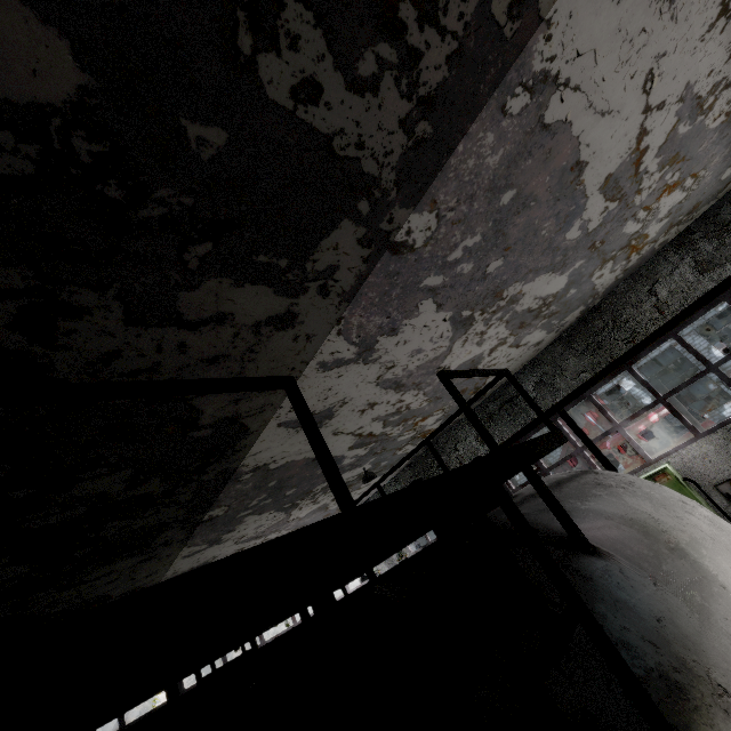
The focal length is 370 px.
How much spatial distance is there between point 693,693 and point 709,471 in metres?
9.85

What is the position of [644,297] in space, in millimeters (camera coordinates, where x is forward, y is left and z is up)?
(10055, -7682, 1870)

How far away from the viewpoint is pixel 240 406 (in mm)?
5961

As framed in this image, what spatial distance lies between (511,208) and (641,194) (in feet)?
11.8

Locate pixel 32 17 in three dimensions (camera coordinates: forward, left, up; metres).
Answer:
(1.98, 1.81, 1.89)

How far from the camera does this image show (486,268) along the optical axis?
6297mm

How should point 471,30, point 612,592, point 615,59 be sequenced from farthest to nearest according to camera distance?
point 615,59 > point 471,30 > point 612,592

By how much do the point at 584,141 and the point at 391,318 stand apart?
356 centimetres

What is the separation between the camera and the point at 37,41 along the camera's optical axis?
80.9 inches

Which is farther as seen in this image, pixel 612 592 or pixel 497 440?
pixel 497 440

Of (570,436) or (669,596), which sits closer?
(669,596)

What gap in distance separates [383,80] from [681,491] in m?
11.4

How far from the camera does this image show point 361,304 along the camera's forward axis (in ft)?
17.7

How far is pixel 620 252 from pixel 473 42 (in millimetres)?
7478

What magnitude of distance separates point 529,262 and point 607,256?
9.91 feet

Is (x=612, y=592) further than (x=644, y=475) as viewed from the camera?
No

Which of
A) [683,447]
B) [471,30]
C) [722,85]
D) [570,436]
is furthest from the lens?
[570,436]

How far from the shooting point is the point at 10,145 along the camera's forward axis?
2.33 meters

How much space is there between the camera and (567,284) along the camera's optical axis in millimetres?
8625

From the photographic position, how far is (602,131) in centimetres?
496

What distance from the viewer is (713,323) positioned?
127 ft

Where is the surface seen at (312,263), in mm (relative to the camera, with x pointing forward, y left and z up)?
(4309, 626, 1205)

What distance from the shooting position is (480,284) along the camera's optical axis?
664 centimetres
